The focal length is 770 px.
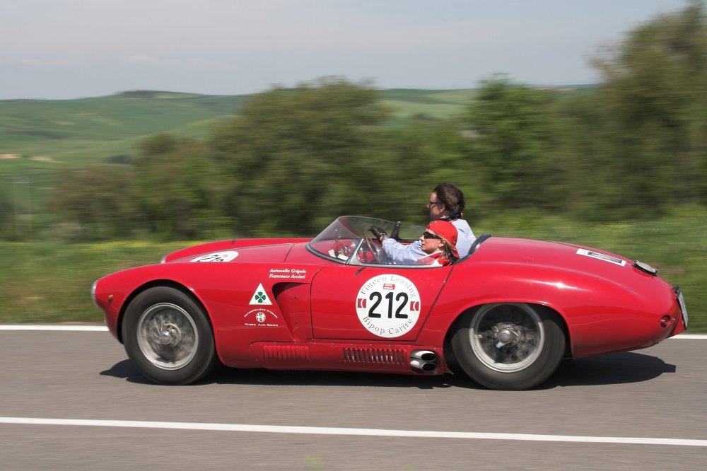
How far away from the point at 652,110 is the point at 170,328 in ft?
38.7

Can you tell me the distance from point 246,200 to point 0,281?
235 inches

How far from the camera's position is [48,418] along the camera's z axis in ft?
15.2

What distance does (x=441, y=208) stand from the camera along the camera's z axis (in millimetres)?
5594

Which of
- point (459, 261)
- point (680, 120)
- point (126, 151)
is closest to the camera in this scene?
point (459, 261)

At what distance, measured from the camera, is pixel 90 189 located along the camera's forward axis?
16.7 meters

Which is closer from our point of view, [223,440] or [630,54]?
[223,440]

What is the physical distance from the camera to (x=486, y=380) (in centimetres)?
495

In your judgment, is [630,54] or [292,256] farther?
[630,54]

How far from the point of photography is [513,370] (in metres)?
4.95

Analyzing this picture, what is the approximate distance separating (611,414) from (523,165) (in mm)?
11815

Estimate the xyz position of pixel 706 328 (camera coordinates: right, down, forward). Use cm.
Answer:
(303, 80, 662)

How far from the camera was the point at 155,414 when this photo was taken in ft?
15.4

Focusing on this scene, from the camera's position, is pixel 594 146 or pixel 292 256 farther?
pixel 594 146

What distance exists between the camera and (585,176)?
593 inches

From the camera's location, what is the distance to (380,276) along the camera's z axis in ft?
16.6

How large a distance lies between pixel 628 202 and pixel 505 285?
34.8 feet

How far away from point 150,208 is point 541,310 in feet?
41.2

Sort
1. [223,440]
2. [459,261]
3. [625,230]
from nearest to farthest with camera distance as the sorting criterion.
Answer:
[223,440] < [459,261] < [625,230]

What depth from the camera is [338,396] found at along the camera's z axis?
16.2ft

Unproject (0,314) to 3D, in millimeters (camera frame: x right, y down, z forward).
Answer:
(-3590, 801, 7855)

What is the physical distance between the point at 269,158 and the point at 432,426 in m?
10.4

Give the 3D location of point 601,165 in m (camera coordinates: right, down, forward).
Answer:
(4.77, -1.34, 14.88)
